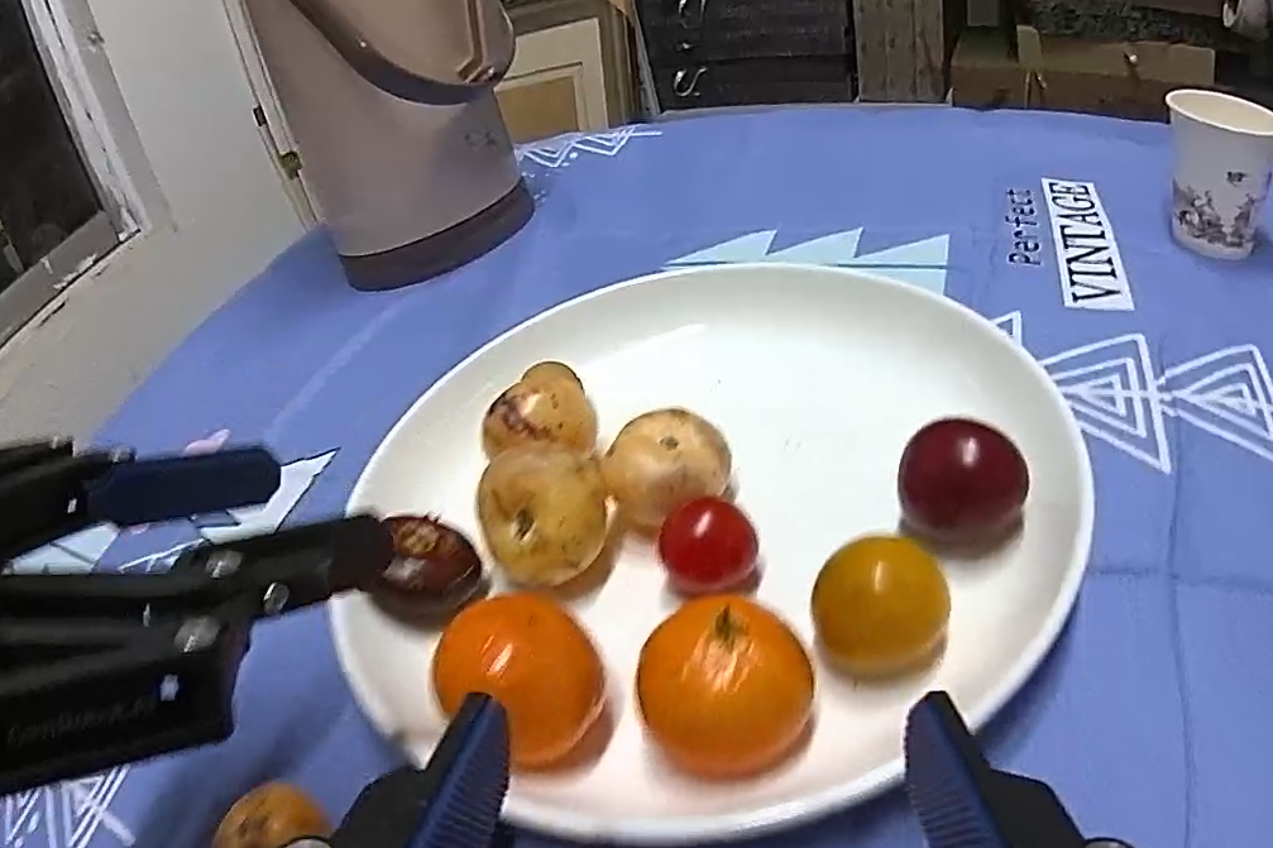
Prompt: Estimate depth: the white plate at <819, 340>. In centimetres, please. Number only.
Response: 32.4

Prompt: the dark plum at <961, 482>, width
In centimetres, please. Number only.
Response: 4.0

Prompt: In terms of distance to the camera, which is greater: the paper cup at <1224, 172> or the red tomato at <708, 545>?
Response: paper cup

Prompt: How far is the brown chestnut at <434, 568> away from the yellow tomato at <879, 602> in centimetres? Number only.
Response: 14.2

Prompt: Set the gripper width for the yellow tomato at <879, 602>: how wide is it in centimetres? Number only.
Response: 3.8

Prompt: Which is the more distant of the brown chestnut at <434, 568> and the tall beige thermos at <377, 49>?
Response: tall beige thermos

